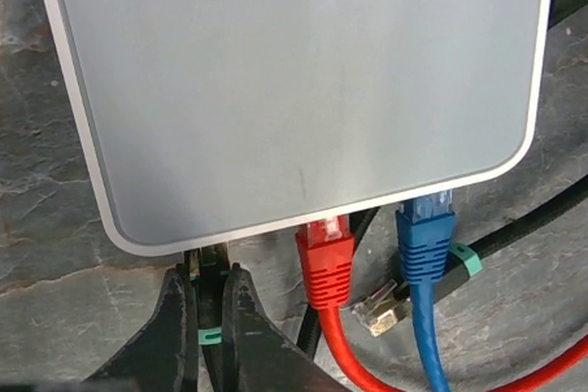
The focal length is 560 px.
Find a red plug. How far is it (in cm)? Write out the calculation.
Pixel: (327, 255)
Edge pixels: (303, 269), (354, 259)
Span in the image = √((354 - 303)² + (269 - 259)²) = 52 px
Actual span ≈ 1.3 cm
Distance from the camera = focal length · actual span / span in the image = 560 · 1.3 / 52 = 14.0 cm
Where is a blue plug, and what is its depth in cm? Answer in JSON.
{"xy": [426, 238], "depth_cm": 14.9}
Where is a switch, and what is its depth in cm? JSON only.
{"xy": [299, 66], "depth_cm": 11.3}
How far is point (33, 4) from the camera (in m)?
0.123
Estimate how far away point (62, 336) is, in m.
0.158
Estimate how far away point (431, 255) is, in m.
0.152
